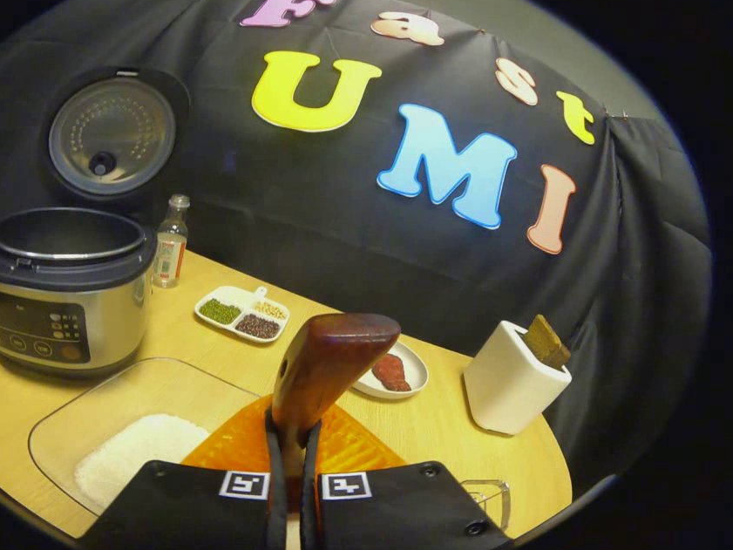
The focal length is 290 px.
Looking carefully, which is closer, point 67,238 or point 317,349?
point 317,349

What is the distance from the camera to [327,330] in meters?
0.079

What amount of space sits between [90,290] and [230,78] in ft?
2.563

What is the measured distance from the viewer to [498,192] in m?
0.715

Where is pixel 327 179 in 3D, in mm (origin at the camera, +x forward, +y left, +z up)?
(673, 89, 275)

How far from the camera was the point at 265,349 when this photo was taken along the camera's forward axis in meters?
0.410

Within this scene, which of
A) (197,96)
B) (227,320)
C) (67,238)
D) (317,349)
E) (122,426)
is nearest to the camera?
(317,349)

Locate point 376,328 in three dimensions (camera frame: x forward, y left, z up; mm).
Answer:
(86, -4, -19)

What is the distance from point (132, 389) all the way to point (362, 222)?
0.639 meters

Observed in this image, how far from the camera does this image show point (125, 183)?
257 millimetres

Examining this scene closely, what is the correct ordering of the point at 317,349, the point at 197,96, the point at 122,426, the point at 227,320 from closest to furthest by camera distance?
1. the point at 317,349
2. the point at 122,426
3. the point at 227,320
4. the point at 197,96

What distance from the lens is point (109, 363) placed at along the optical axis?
18.9 centimetres

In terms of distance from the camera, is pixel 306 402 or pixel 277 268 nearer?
pixel 306 402

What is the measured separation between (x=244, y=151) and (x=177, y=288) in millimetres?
440

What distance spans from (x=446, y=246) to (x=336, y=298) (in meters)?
0.344

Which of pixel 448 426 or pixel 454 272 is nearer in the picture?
pixel 448 426

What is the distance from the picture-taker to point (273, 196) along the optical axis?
66.8cm

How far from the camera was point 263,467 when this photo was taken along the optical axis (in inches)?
2.72

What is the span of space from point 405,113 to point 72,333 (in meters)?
0.848

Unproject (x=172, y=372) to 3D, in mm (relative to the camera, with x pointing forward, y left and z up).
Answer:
(267, 234, -143)

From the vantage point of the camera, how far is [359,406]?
362 millimetres

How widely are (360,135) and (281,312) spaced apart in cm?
53.8

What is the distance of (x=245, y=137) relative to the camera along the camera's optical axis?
1.988 ft
